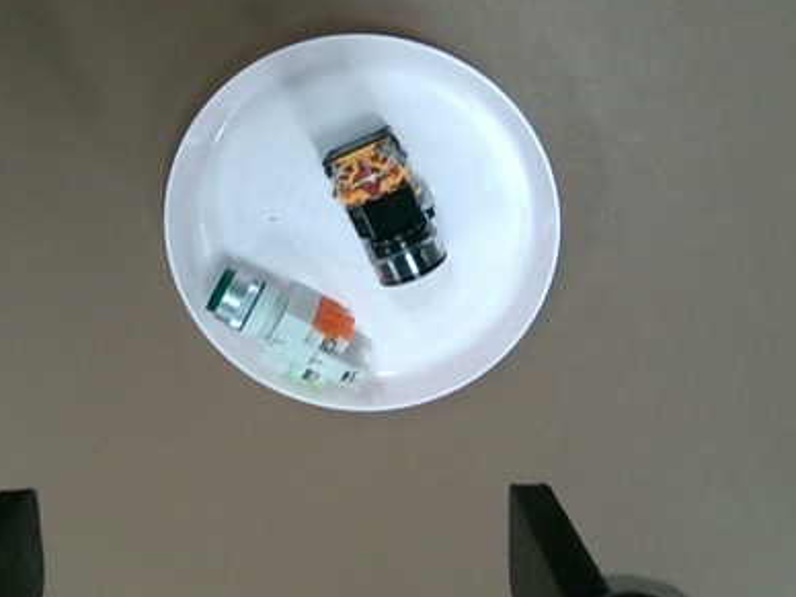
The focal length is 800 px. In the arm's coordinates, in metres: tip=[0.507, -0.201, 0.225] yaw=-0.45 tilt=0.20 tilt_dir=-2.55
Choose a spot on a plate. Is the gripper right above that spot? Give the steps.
Plate: at (251, 206)
Going straight down, the gripper lands at: (344, 214)
Error right in the image ≈ -0.047 m
Error up in the image ≈ -0.005 m
Image right, in the arm's axes = (cos(yaw), sin(yaw)) = (cos(-0.45), sin(-0.45)) = (0.900, -0.435)
Image up, in the arm's axes = (-sin(yaw), cos(yaw)) = (0.435, 0.900)
Move = error right × image right + error up × image up = -0.047 × (0.900, -0.435) + (-0.005) × (0.435, 0.900) = (-0.044, 0.016) m
New position = tip + move = (0.507, -0.201) + (-0.044, 0.016) = (0.463, -0.185) m
Length of the move = √((-0.044)² + 0.016²) = 0.047 m
Lined up (within 0.02 m)? 0.047 ≥ 0.02, so no
